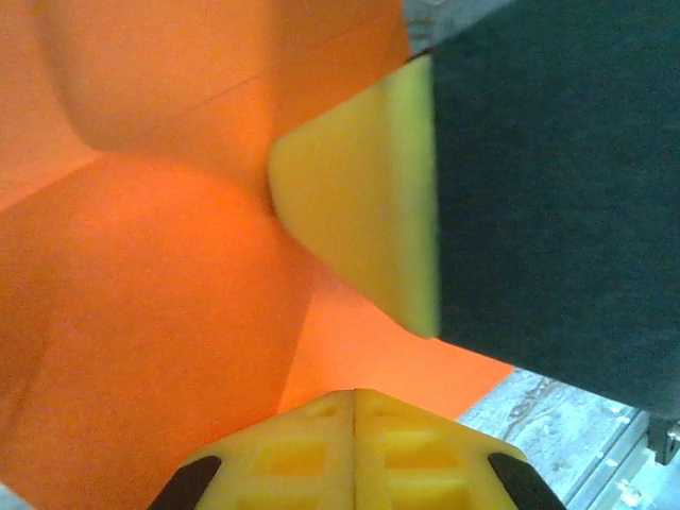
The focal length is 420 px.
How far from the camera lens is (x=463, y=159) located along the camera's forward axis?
46mm

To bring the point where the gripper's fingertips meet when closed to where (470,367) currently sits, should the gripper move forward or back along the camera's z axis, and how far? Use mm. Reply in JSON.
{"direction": "forward", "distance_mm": 39}

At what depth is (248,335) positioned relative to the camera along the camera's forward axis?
84 mm

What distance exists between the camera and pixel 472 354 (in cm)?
13.0

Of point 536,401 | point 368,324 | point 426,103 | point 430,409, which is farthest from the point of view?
point 536,401

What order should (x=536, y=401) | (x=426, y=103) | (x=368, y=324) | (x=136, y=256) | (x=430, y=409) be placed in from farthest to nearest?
(x=536, y=401)
(x=430, y=409)
(x=368, y=324)
(x=136, y=256)
(x=426, y=103)

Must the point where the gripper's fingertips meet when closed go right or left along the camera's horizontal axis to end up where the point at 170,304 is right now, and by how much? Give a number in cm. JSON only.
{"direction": "left", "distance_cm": 3.2}

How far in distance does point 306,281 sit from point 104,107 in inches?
1.87

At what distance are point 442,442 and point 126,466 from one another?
5.8 cm

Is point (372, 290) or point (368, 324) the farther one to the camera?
point (368, 324)

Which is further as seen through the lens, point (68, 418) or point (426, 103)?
point (68, 418)

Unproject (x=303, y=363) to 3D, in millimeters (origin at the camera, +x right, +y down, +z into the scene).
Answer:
(-9, 24, 94)

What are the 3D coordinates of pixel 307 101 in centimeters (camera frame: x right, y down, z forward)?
(-0.7, -2.9, 7.9)

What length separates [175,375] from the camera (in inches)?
3.07

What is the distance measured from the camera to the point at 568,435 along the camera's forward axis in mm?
193

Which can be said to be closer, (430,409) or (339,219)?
(339,219)

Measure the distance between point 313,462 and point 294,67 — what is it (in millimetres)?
70

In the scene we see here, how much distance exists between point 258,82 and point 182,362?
53 mm

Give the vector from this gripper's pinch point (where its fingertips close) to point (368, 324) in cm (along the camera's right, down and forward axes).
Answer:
(0.4, -1.8, 0.9)

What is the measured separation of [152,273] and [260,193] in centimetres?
2.4

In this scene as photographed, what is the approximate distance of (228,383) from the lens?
8.5 cm

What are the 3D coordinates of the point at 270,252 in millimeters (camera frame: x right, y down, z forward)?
(-15, -1, 82)

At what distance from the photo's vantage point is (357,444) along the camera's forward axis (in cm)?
6.6

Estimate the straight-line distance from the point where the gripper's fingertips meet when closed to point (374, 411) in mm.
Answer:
16

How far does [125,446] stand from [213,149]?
57 mm

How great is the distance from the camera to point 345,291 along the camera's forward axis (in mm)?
96

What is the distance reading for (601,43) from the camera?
3.8 cm
